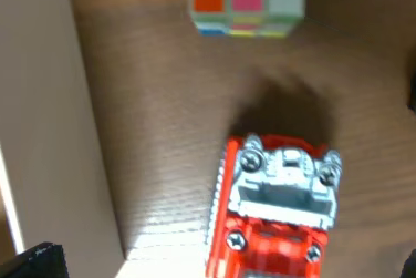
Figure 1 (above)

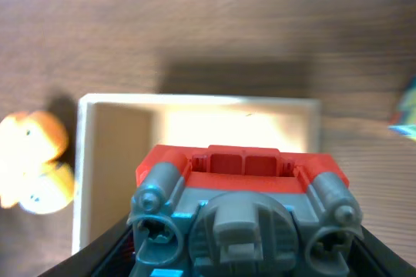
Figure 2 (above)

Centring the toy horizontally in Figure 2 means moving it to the right.
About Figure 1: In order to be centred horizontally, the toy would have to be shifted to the left.
